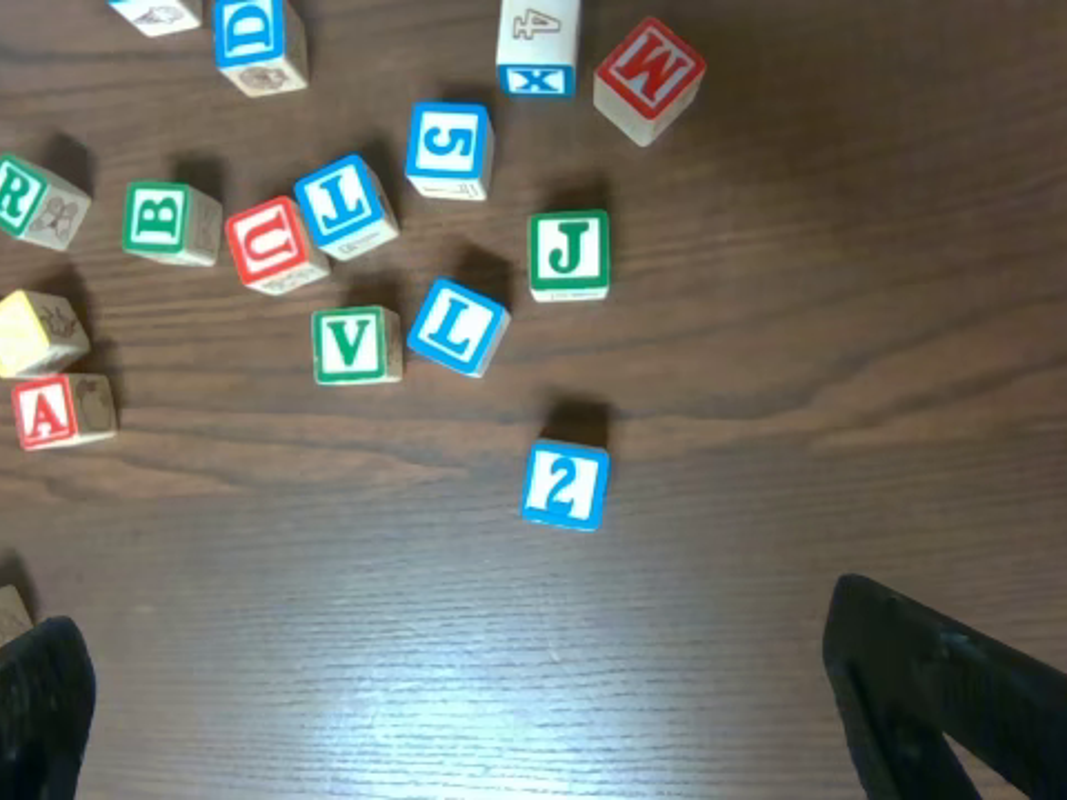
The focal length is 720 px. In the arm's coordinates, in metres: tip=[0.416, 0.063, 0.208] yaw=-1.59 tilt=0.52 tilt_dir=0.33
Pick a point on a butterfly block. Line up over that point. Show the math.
Butterfly block: at (34, 203)
Spot straight below the gripper: (528, 514)
Gap right in the image ~ -0.219 m
Gap up in the image ~ 0.131 m
Image right, in the arm's axes = (cos(yaw), sin(yaw)) = (cos(-1.59), sin(-1.59)) = (-0.019, -1.000)
Image up, in the arm's axes = (-sin(yaw), cos(yaw)) = (1.000, -0.019)
Move = gap right * image right + gap up * image up = -0.219 * (-0.019, -1.000) + 0.131 * (1.000, -0.019) = (0.135, 0.217) m
Target = tip + move = (0.416, 0.063) + (0.135, 0.217) = (0.551, 0.280) m
Distance to move = sqrt(0.135**2 + 0.217**2) = 0.256 m
Lined up already (within 0.02 m)? 0.256 >= 0.02, so no
